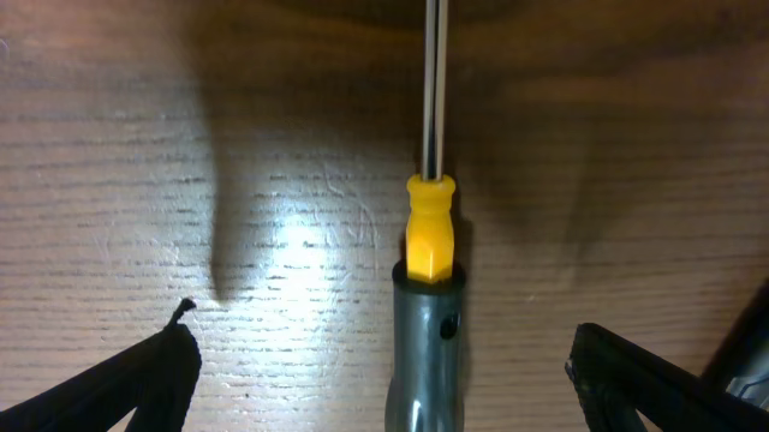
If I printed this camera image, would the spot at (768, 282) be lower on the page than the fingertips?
No.
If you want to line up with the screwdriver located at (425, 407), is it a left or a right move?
Right.
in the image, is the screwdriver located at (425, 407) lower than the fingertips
Yes.
